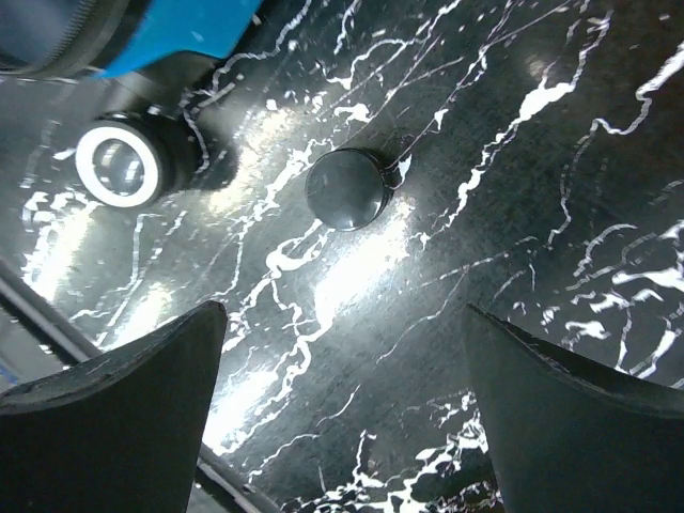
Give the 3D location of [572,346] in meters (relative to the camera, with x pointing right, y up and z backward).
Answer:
(0.139, -0.053, -0.255)

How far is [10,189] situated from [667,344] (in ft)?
1.56

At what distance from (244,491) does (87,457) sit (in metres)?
0.34

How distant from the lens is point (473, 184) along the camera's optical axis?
243mm

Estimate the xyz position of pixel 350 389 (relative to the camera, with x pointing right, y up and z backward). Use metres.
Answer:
(0.003, -0.093, -0.304)

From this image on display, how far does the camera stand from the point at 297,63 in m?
0.25

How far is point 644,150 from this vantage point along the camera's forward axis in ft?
0.71

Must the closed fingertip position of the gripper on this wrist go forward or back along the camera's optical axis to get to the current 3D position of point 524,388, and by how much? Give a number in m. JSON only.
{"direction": "back", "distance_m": 0.052}

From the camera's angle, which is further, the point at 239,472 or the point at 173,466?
the point at 239,472

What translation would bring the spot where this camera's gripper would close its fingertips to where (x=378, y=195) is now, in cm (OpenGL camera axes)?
(1.9, 5.5, -7.6)

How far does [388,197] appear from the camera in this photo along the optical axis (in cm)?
25.2

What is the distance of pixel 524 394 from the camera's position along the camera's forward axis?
0.10 metres

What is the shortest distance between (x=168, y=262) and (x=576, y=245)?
27.6 centimetres

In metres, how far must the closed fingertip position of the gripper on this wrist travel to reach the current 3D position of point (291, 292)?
0.15

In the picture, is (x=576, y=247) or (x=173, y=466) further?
(x=576, y=247)

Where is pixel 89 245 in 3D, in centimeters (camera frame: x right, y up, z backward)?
(-20.3, 1.2, -32.7)

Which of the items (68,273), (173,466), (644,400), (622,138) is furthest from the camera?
(68,273)

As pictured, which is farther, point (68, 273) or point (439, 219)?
point (68, 273)

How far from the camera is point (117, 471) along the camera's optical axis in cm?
8.0

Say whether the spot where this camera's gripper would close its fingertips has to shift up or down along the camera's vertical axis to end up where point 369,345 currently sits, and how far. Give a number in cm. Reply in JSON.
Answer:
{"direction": "down", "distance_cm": 3.9}

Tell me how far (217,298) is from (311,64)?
0.17m

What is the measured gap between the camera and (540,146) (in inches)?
9.01

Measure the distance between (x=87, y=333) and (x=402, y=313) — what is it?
272 mm

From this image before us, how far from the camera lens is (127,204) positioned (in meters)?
0.25

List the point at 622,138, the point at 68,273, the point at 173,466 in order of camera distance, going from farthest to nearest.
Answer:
the point at 68,273 > the point at 622,138 > the point at 173,466

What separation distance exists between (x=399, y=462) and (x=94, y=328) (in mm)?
272

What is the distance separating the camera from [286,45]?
0.25m
